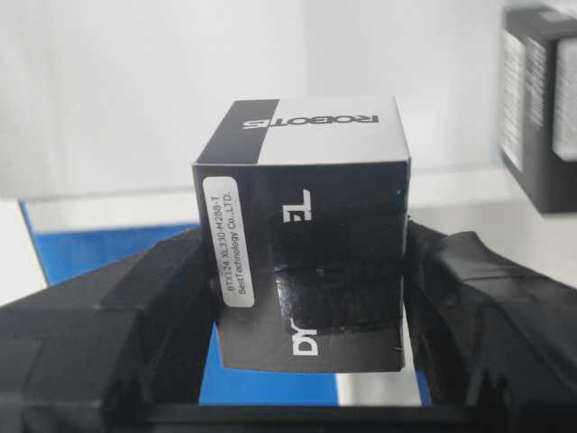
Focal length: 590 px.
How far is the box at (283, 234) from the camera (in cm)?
13.7
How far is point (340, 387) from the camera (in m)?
0.369
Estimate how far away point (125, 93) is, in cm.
23.8
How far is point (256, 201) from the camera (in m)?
0.132
